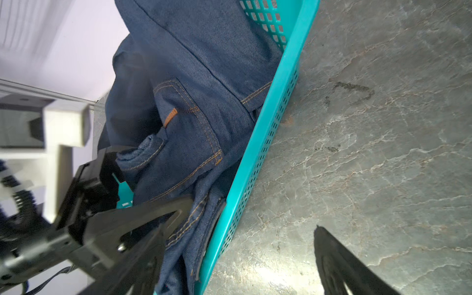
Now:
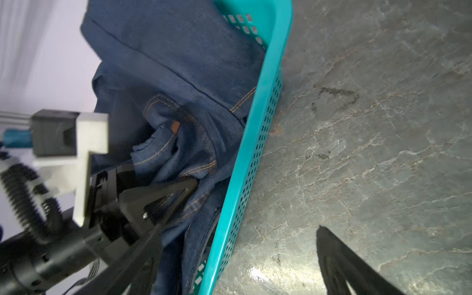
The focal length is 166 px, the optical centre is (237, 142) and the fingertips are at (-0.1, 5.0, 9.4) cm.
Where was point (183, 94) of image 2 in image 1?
[198, 78]
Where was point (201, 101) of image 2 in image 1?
[215, 88]
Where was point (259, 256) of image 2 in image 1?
[259, 243]
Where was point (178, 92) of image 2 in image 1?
[195, 75]
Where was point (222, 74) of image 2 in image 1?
[239, 67]
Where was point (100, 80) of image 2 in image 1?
[120, 57]
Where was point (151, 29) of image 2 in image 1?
[180, 10]
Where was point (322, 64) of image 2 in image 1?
[340, 59]
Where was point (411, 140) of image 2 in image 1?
[423, 139]
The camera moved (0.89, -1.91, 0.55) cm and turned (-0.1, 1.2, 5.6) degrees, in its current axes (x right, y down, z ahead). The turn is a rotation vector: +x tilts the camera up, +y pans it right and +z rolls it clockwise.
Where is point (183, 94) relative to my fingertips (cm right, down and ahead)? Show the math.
In image 1: (198, 78)
Lens distortion: small, but non-square pixels can throw off triangulation
Estimated depth ≈ 19.4 cm
Right of the camera ≈ -6.4 cm
Down from the camera ≈ -5.3 cm
From the fingertips = (right, down, depth) - fingertips = (-6.4, -5.3, 19.4) - (-0.1, 5.0, 9.4) = (-6.3, -10.3, 10.0) cm
Would the fingertips close on that exact spot? no
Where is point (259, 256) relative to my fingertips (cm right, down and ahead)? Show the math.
In image 1: (259, 243)
Lens distortion: small
Corrected for the turn = (259, 243) rotated by (0.1, -1.2, -5.6) degrees = (265, 240)
Disparity in y = 240 - 256 = -16 px
Pixels from centre = 240 - 142 = 98 px
Depth = (focal length × move down - pixels from centre × move ahead) / disparity = (166 × (-1.91) - 98 × 0.55) / (-16) = (-317.06 - 53.9) / (-16) = -370.96 / (-16) = 23.2 cm
Right of the camera ≈ 3.1 cm
Down from the camera ≈ 15.0 cm
From the fingertips = (right, down, depth) - fingertips = (3.1, 15.0, 23.2) - (-0.1, 5.0, 9.4) = (3.2, 10.0, 13.8) cm
Would the fingertips close on that exact spot? no
